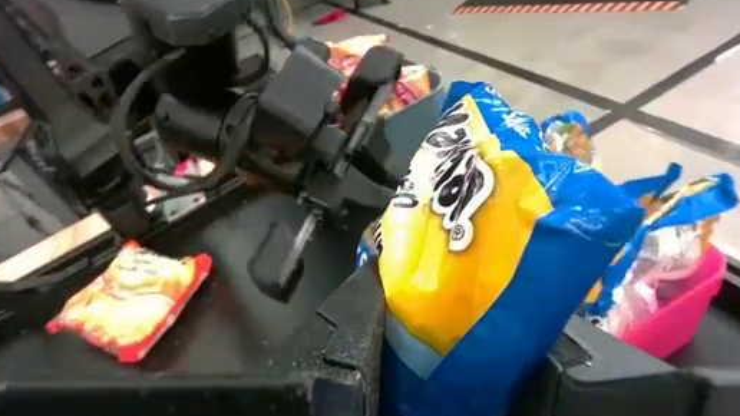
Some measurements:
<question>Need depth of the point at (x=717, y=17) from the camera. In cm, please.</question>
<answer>209 centimetres</answer>
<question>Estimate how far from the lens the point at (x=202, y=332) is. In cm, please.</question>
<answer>44 centimetres</answer>
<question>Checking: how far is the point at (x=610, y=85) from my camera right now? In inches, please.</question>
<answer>78 inches</answer>
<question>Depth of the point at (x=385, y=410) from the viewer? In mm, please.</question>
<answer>83 millimetres</answer>
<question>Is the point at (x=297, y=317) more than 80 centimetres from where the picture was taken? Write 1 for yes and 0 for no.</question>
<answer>0</answer>
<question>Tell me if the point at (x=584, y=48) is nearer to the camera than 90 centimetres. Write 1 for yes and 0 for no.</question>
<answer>0</answer>
